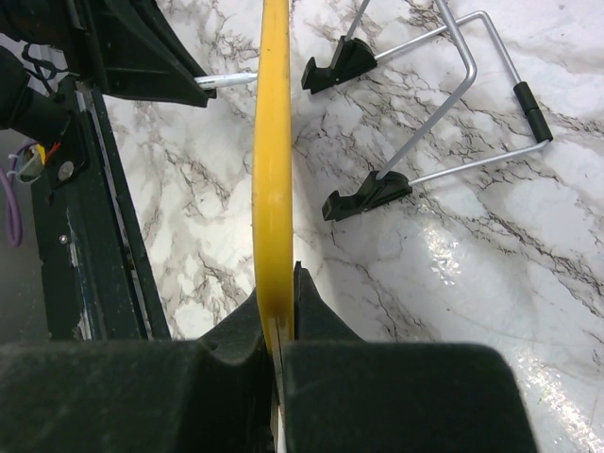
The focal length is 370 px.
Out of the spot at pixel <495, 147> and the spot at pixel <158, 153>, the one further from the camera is the spot at pixel <158, 153>.
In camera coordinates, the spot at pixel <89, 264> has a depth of 44cm.
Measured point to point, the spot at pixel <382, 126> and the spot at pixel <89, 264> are 37cm apart.
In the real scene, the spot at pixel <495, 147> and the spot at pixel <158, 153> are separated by 37cm, point to point.
